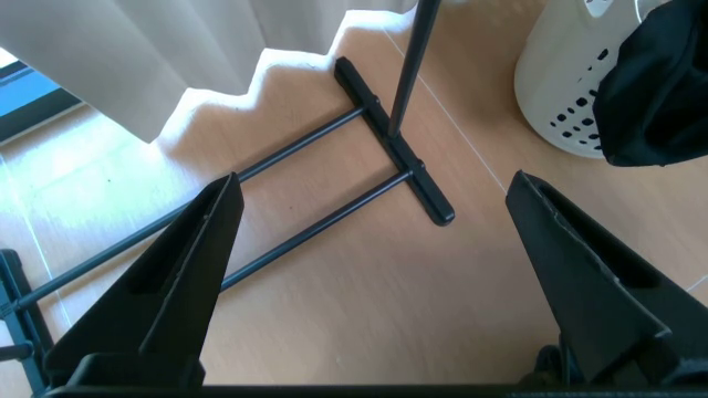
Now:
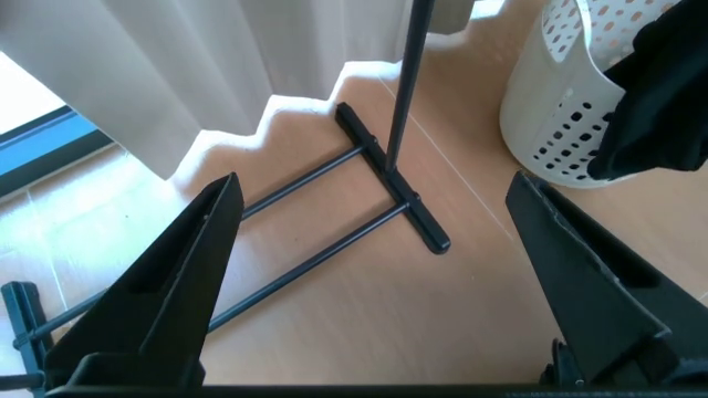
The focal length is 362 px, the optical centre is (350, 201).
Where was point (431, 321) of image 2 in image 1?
[432, 295]
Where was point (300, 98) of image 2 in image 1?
[295, 52]
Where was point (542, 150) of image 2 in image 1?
[561, 118]
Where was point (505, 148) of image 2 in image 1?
[518, 113]
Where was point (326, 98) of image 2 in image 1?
[325, 53]
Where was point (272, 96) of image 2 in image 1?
[265, 50]
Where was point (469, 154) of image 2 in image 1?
[479, 118]
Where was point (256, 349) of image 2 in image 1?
[250, 321]
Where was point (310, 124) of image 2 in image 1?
[306, 81]
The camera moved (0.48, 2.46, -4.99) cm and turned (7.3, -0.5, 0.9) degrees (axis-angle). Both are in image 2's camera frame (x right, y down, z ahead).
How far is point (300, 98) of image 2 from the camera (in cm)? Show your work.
Match in image 1: (295, 52)
Lens distortion: small
Without the rotation = (295, 52) rotated by (-7.3, 0.5, -0.9) degrees = (299, 104)
Shift in y = 104 - 98 = 6 px, too small to triangulate
Estimated depth ~ 87.0 cm
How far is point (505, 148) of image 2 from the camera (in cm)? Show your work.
Match in image 1: (518, 113)
Lens distortion: small
Without the rotation = (518, 113) rotated by (-7.3, 0.5, -0.9) degrees = (517, 158)
Shift in x = 517 - 505 = 12 px
Pixels from centre = 517 - 350 = 167 px
Depth = (focal length * move right - pixels from centre * move ahead) / shift = (362 * 0.48 - 167 * (-4.99)) / 12 = (173.76 - (-833.33)) / 12 = 1007.09 / 12 = 83.9 cm
